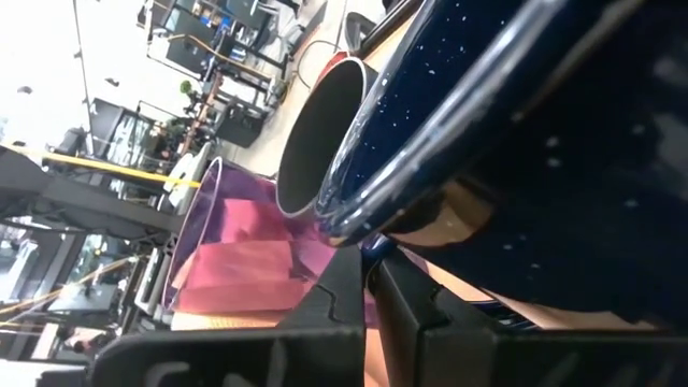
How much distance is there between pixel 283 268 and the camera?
19.1 cm

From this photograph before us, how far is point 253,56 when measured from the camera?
3.610 m

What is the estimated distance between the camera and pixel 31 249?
3.197 metres

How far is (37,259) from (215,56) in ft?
8.431

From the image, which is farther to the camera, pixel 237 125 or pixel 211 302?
pixel 237 125

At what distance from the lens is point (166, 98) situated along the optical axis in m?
3.538

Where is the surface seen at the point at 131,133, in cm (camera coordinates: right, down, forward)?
(-212.8, -63.0, 353.3)

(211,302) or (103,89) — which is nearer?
(211,302)

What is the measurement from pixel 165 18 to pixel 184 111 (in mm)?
876

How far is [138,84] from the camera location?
3432mm

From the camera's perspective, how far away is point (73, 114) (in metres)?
3.293

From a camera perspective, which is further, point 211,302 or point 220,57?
point 220,57

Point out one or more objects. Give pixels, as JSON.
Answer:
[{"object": "speckled navy wall", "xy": [516, 128]}]

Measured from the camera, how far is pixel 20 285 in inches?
124.97

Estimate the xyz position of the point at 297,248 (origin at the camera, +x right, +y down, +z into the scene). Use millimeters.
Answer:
(-24, 30, 194)

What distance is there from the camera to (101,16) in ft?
10.372

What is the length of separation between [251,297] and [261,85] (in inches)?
150.56

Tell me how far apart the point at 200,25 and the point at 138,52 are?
65.5 centimetres
